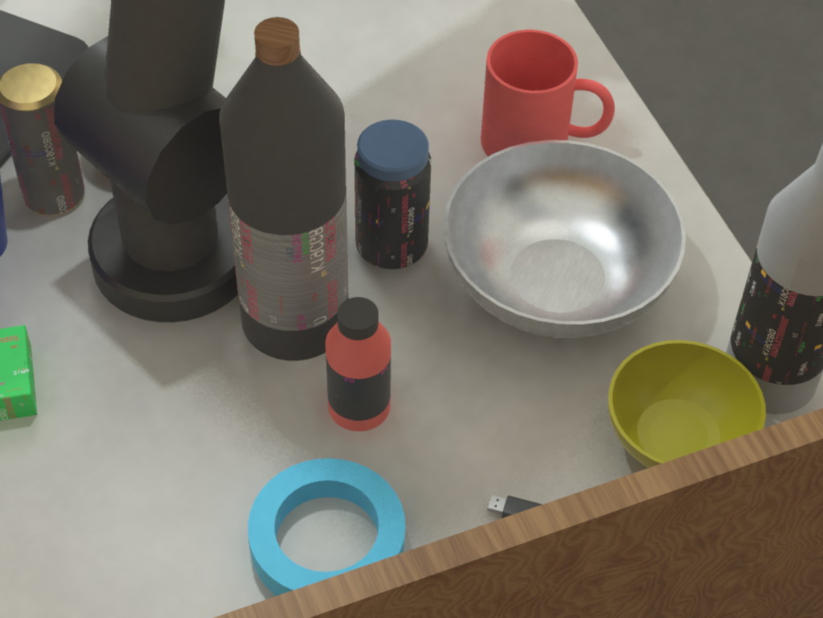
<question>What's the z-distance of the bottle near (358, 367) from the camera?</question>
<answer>Roughly 1.18 m from the viewpoint.</answer>
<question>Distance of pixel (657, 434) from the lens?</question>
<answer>I'd say 1.25 m.</answer>
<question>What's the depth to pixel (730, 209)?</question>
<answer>Approximately 2.54 m.</answer>
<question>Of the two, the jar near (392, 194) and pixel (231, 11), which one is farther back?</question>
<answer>That's pixel (231, 11).</answer>
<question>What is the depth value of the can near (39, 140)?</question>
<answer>The can near (39, 140) sits about 1.30 m away.</answer>
